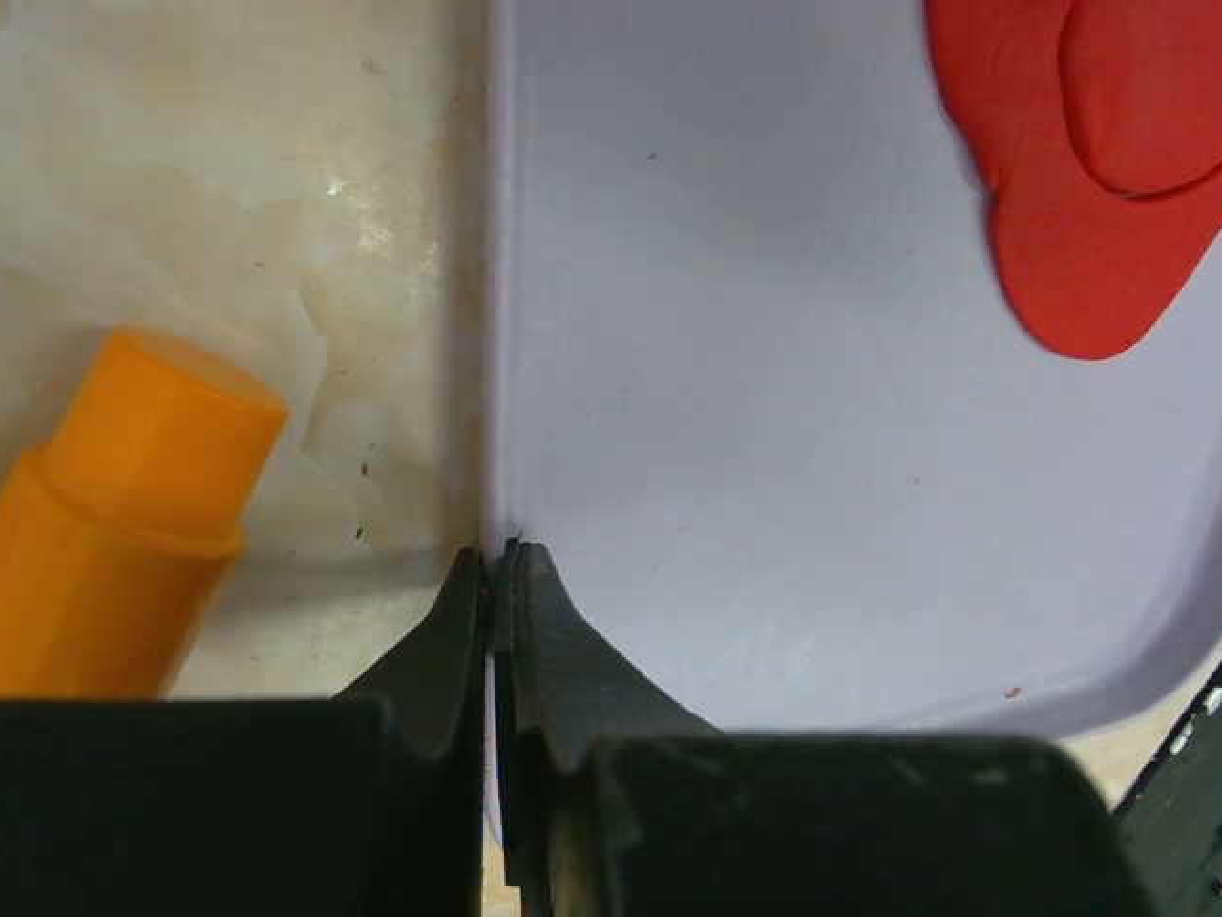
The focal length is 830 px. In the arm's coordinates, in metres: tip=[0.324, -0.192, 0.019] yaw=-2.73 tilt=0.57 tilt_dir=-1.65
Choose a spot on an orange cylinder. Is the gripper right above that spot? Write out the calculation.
Orange cylinder: at (109, 535)
Where the gripper would land: (500, 553)
Offset right in the image ~ -0.059 m
Offset up in the image ~ 0.027 m
Image right, in the arm's axes = (cos(yaw), sin(yaw)) = (cos(-2.73), sin(-2.73)) = (-0.916, -0.400)
Image up, in the arm's axes = (-sin(yaw), cos(yaw)) = (0.400, -0.916)
Move = offset right * image right + offset up * image up = -0.059 * (-0.916, -0.400) + 0.027 * (0.400, -0.916) = (0.065, -0.001) m
New position = tip + move = (0.324, -0.192) + (0.065, -0.001) = (0.389, -0.193) m
Distance to move = sqrt(0.065**2 + (-0.001)**2) = 0.065 m
Lined up (within 0.02 m)? 0.065 >= 0.02, so no
